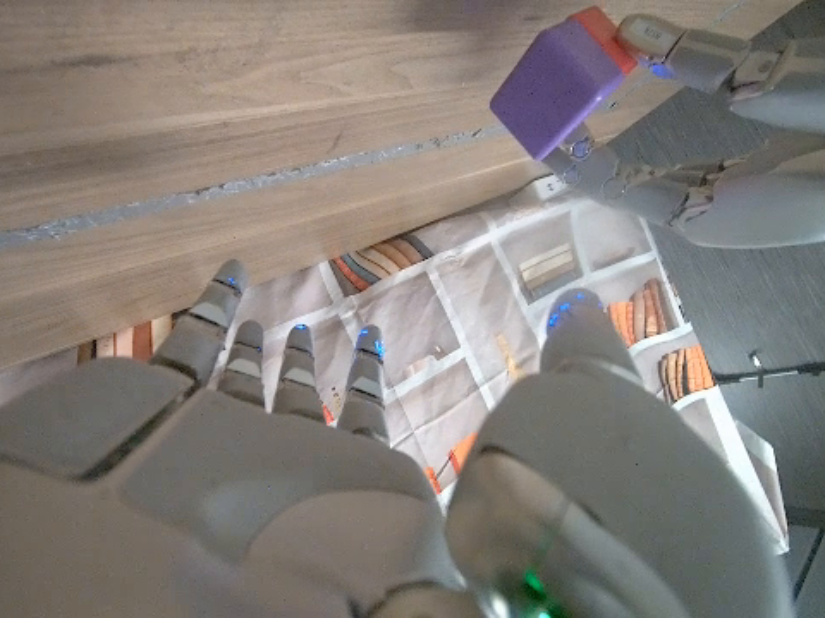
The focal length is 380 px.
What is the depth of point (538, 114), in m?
0.194
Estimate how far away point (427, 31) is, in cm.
24.3
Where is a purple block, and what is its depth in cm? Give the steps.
Location: (566, 76)
Opposite edges: (523, 57), (584, 118)
Apparent span = sqrt((584 - 523)^2 + (118 - 57)^2) = 86 px
Actual span: about 4.0 cm
Depth = focal length * actual span / apparent span = 380 * 4.0 / 86 = 17.7 cm
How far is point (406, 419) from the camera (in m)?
0.578
